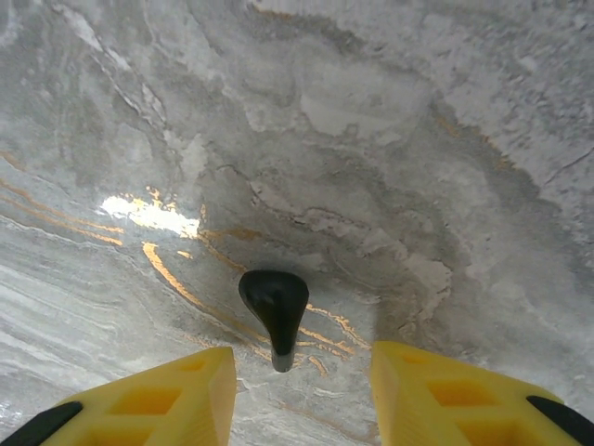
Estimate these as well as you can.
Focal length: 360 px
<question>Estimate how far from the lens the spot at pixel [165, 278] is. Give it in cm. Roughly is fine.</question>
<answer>9 cm.</answer>
